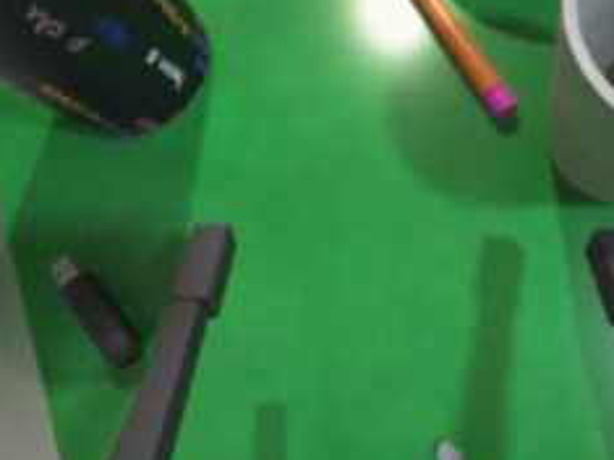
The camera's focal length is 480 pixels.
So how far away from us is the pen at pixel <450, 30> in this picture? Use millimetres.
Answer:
185 mm
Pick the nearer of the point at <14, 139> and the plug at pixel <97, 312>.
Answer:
The plug at pixel <97, 312>
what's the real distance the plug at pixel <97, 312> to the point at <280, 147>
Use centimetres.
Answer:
9.4 cm
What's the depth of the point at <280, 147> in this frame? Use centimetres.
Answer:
20.8 cm
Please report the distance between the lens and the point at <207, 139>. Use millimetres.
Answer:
218 mm
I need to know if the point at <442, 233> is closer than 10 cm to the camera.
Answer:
Nope
